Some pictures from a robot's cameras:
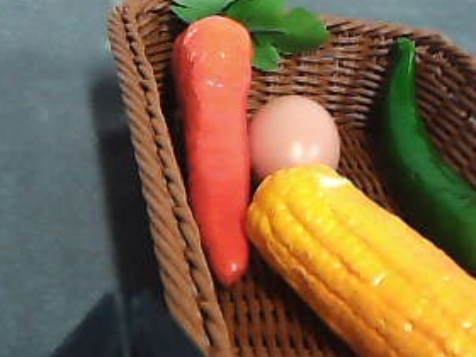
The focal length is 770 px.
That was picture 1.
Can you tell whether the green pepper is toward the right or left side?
right
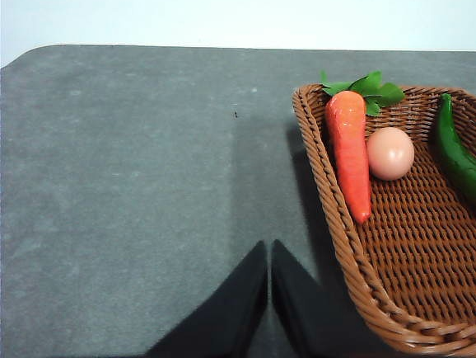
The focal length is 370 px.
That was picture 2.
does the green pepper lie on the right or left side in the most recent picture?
right
